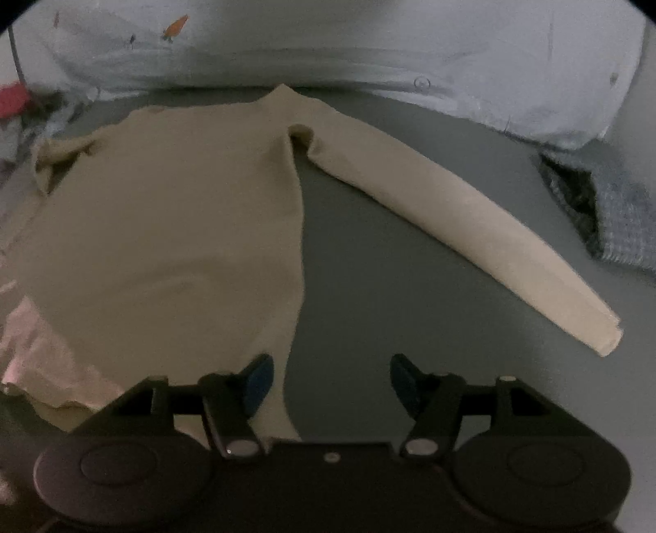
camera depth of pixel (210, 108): 41.2 cm
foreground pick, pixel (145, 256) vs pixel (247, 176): Pixel (145, 256)
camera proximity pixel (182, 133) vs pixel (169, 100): Pixel (182, 133)
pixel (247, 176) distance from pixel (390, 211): 14.6 cm
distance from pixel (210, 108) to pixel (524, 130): 54.6 cm
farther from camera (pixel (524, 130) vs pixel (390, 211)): Pixel (524, 130)
